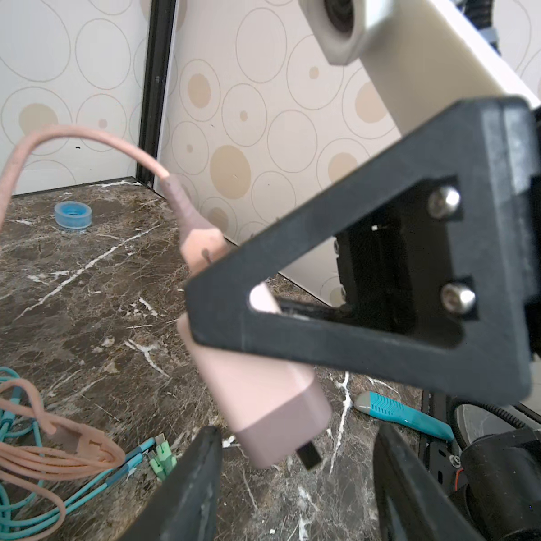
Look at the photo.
Question: If the aim is to nudge the dark prong near (309, 456) so it ends up further from the teal-handled cutter near (401, 410), should the gripper contact the dark prong near (309, 456) on its right or left side from the camera's perspective?
Answer: right

Question: Sweeping your eyes across from the left edge, would the teal-handled cutter near (401, 410) be seen after or before the midpoint?
Answer: after

Question: In a camera frame with z pointing forward, is the z-offset from the teal-handled cutter near (401, 410) to the dark prong near (309, 456) negative or positive?
Answer: negative

